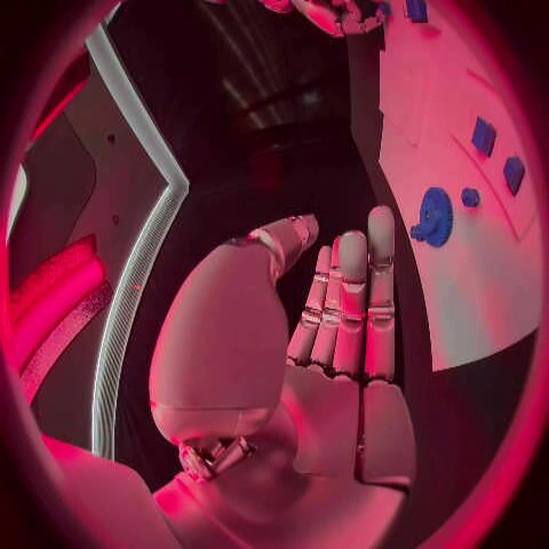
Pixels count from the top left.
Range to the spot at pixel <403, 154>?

7.6 in

